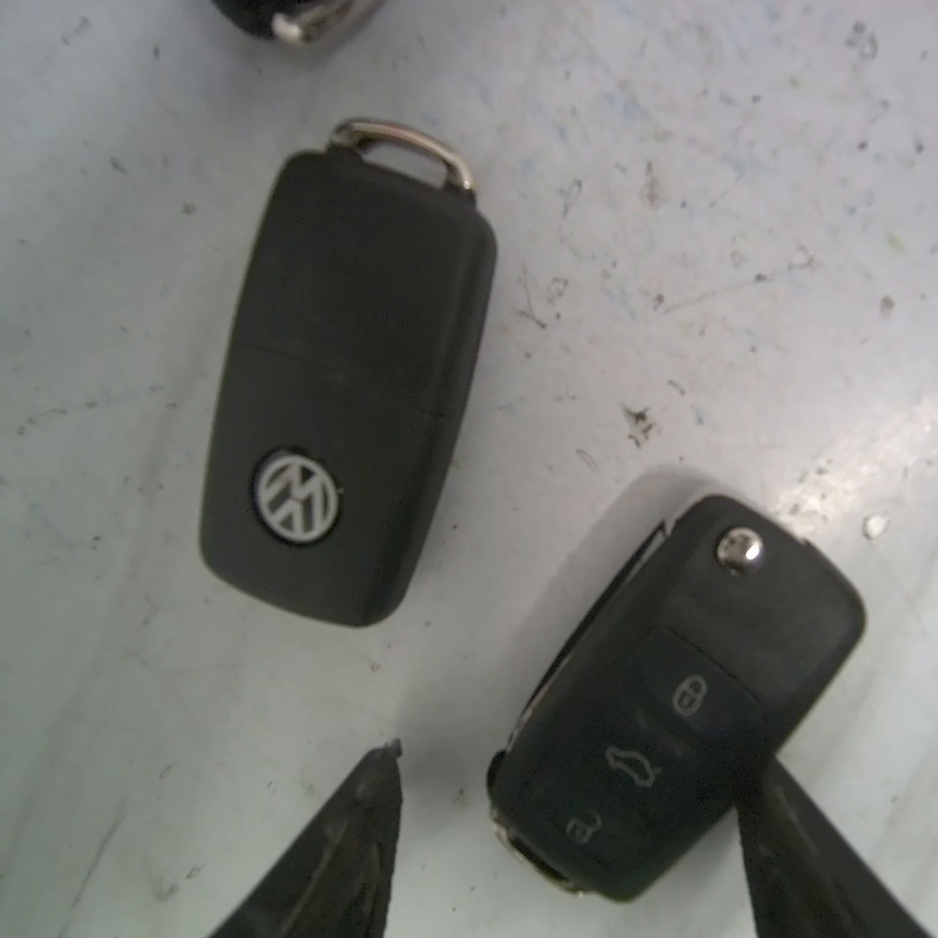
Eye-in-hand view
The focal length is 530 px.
Q: how far to the round logo near (x=295, y=486) from gripper tips in each direction
(a) 1.4 inches right; 2.1 inches down; 0.1 inches forward
(b) 1.4 inches right; 2.1 inches up; 0.1 inches forward
(c) 1.4 inches left; 2.1 inches up; 0.1 inches forward
(d) 1.4 inches left; 2.1 inches down; 0.1 inches forward
A: (c)
Q: find the forward offset of the black car key near (x=373, y=262) from the fingertips along the gripper's pointing direction
I need it in inches.
A: 0.5 inches
Q: Tell me which way, left or right, the TCP should go for the black car key near (x=373, y=262).
(a) left
(b) right
A: (a)
